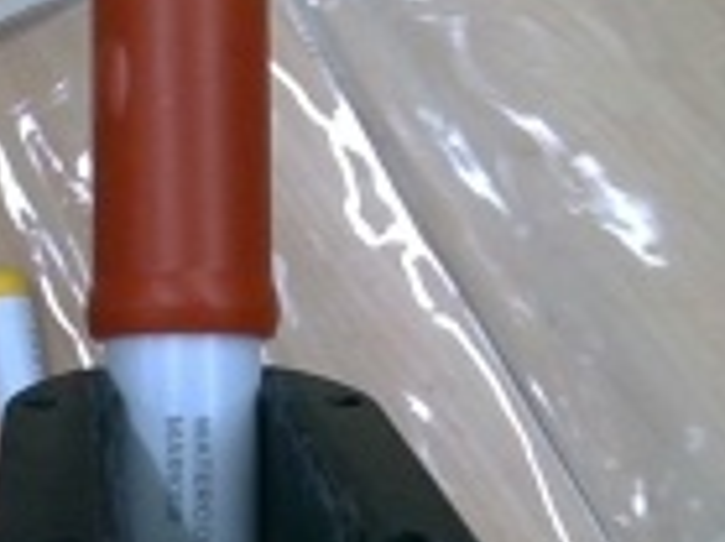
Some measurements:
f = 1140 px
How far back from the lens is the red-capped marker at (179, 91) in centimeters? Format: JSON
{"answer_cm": 11.4}
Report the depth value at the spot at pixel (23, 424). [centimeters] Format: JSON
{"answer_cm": 9.8}
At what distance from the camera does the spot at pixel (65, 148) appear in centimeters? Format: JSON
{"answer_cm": 32.0}
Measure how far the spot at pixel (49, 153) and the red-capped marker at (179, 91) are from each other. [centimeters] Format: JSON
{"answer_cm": 21.6}
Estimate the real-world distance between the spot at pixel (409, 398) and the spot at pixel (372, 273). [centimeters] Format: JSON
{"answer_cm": 3.7}
